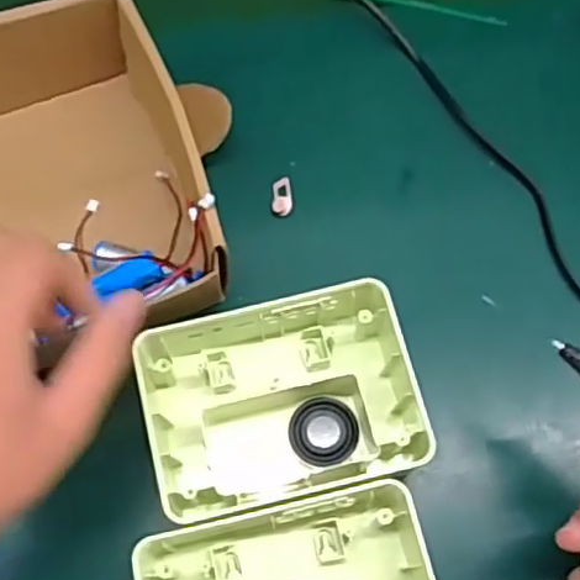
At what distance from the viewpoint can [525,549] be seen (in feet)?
1.306

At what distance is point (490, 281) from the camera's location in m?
0.458

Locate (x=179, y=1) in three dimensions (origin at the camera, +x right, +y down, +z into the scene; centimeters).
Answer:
(-7.8, -20.1, 53.9)

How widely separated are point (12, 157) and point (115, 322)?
18.7 cm

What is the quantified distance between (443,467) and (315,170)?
20.0 centimetres

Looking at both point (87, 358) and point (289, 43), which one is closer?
point (87, 358)

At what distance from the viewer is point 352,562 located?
0.393 m

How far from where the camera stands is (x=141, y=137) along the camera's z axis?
0.480 m

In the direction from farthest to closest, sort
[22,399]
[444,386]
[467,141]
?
1. [467,141]
2. [444,386]
3. [22,399]

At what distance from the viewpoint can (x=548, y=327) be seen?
0.445 meters

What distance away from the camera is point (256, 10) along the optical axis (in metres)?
0.524

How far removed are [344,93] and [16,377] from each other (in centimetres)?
29.6

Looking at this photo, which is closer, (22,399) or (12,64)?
(22,399)

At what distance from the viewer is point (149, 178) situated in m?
0.471

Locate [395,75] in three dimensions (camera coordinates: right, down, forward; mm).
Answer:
(68, -137, 499)

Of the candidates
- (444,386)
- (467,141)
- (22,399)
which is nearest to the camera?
(22,399)

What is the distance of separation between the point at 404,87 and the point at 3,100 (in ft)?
0.830

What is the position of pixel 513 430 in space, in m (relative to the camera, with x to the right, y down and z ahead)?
(0.128, 0.081, 0.428)

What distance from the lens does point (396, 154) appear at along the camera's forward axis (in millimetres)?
485

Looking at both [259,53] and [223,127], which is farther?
[259,53]

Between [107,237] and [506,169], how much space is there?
9.90 inches

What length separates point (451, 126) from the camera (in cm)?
49.0

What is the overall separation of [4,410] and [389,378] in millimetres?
224
